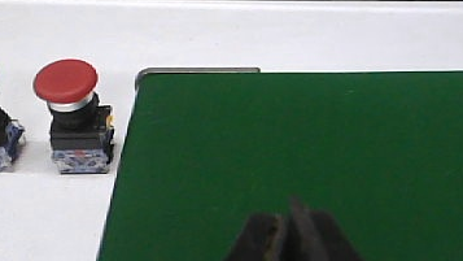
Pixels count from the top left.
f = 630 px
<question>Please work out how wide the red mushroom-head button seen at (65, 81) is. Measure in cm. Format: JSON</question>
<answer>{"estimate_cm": 3.7}</answer>
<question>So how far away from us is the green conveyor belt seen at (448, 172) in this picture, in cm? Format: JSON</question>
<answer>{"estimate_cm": 34.7}</answer>
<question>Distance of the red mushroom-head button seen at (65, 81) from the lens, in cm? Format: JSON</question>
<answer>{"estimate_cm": 39.4}</answer>
